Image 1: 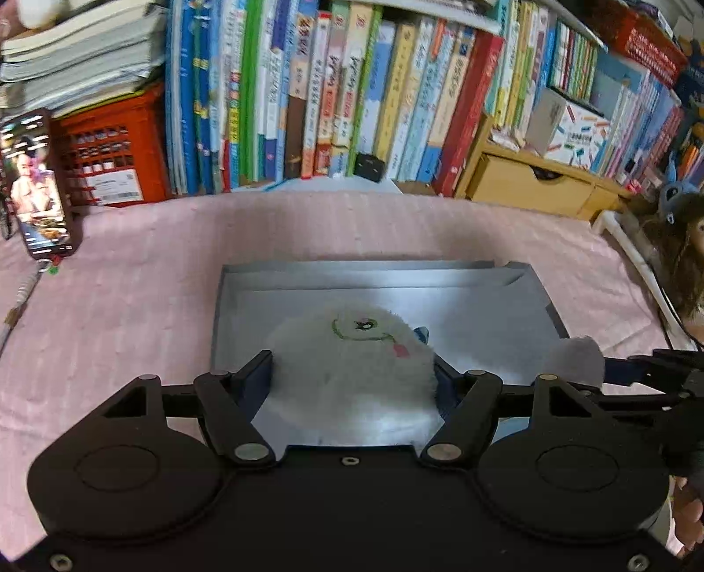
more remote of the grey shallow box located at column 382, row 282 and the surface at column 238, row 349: the grey shallow box located at column 382, row 282
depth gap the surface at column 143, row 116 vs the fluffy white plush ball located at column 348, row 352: 0.114 metres
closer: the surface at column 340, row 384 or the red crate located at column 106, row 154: the surface at column 340, row 384
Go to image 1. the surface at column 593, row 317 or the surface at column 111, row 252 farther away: the surface at column 593, row 317
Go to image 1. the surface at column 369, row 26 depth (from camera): 0.269 metres
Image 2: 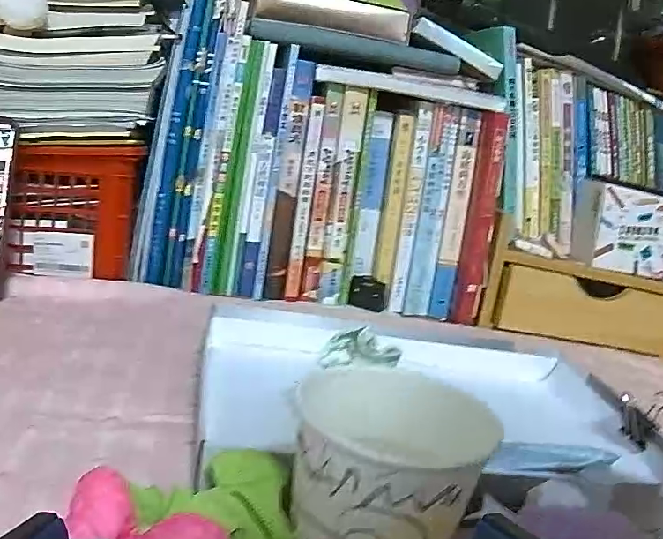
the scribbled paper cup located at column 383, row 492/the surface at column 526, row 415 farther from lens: the surface at column 526, row 415
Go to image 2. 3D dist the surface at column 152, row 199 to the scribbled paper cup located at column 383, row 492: 0.475 metres
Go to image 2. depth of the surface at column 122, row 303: 0.545 metres
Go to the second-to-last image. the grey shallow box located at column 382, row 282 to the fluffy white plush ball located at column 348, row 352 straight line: 0.165 metres
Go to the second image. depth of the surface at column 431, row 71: 0.655 metres
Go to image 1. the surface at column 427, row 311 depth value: 0.283 metres
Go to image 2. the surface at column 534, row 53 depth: 0.711 metres
